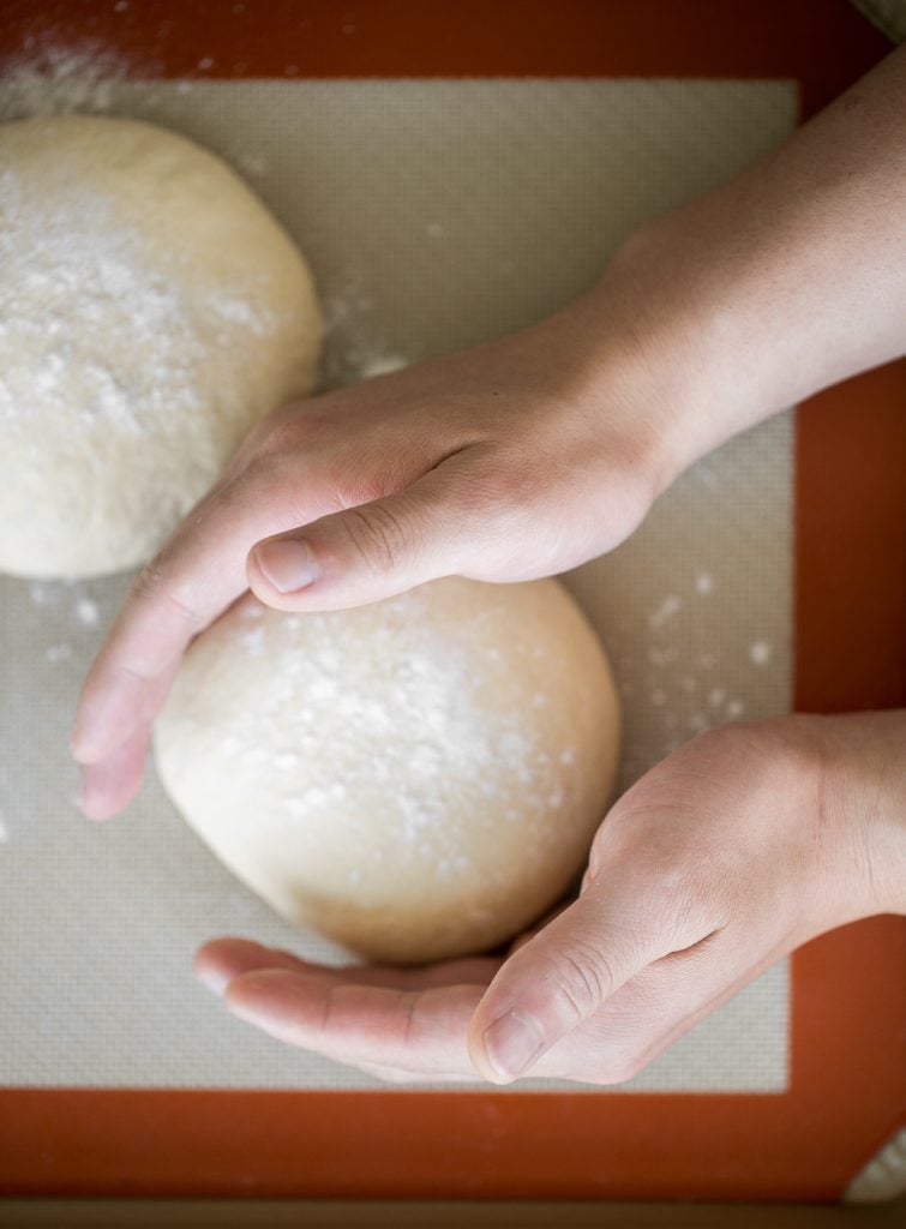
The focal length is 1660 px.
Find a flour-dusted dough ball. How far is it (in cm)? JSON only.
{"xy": [399, 760], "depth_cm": 45.0}
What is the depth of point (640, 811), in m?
0.418
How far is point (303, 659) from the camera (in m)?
0.452
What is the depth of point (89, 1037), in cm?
49.0
